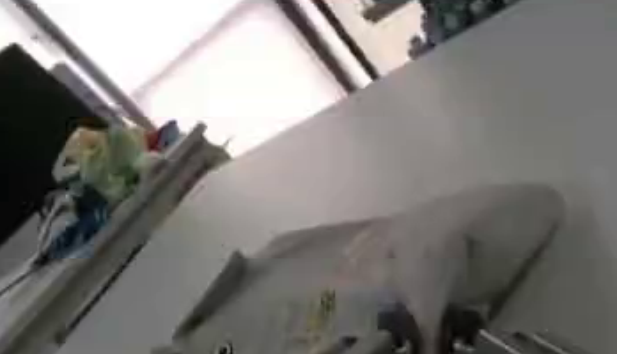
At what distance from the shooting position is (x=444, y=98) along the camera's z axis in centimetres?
47.7

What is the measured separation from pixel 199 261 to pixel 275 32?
2.003 m

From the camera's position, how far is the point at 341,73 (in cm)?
240.8

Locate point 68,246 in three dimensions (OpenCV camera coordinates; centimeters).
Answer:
(-47.6, 14.3, 127.9)

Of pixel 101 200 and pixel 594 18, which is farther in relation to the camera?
pixel 101 200

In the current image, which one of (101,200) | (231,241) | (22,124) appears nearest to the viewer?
(231,241)

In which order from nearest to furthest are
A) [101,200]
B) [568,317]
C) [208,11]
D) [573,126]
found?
[568,317], [573,126], [101,200], [208,11]

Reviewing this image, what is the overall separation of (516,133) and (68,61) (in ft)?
10.304

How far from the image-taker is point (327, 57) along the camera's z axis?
2.388m

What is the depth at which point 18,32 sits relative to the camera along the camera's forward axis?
311.7 centimetres

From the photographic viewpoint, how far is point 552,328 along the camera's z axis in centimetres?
21.5

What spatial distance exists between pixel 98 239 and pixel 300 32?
137.7cm

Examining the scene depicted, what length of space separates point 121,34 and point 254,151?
2299 millimetres

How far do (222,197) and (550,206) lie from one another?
0.530m

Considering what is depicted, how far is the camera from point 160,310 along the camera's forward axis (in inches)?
23.09

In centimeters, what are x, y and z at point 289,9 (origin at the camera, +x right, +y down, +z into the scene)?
(-6.2, -64.1, 233.0)

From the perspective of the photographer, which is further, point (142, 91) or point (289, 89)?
point (142, 91)

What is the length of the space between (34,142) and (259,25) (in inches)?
47.56

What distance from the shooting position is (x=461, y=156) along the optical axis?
1.242ft

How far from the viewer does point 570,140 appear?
0.303 meters

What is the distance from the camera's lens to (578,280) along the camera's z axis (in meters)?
0.223

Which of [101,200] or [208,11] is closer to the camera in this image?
[101,200]

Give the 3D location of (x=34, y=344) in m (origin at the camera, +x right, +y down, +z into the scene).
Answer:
(-0.466, 0.291, 1.098)
